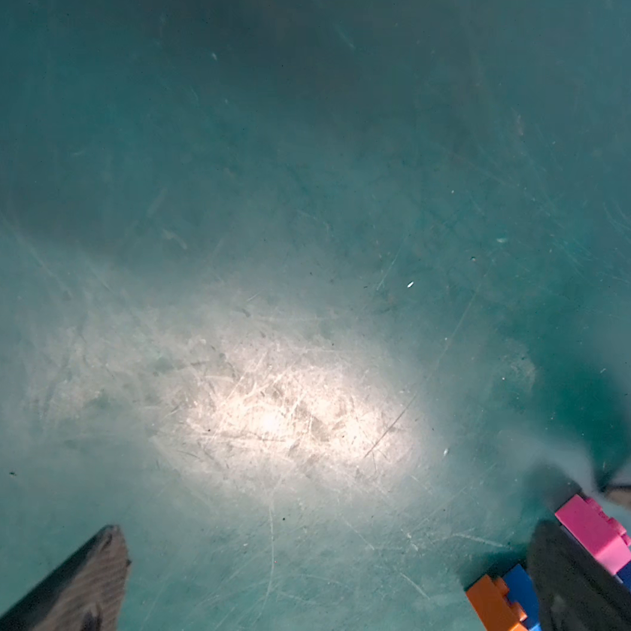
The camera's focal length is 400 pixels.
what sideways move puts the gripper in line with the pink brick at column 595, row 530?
Right by 6.4 inches.
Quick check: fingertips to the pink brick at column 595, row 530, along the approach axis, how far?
About 3.7 inches.
